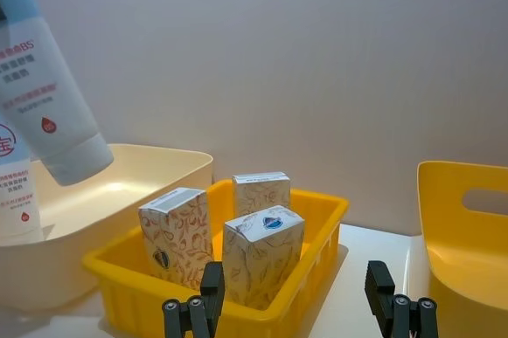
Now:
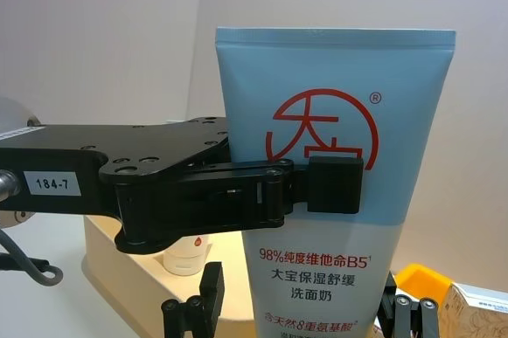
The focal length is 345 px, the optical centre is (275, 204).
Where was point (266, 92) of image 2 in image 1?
out of view
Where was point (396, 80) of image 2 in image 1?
out of view
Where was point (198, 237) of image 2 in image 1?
[23, 213]
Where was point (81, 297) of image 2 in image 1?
out of view
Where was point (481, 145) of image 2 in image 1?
[248, 74]
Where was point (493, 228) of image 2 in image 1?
[279, 136]
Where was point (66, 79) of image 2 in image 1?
out of view
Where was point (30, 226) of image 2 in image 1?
out of view
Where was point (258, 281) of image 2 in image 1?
out of view
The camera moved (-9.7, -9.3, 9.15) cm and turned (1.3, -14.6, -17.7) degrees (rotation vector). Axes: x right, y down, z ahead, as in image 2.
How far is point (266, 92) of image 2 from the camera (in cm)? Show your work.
In image 1: out of view, so can't triangulate
Depth by eye ≈ 9.9 cm
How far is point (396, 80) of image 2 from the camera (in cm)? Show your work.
In image 1: out of view, so can't triangulate
Depth by eye ≈ 9.2 cm
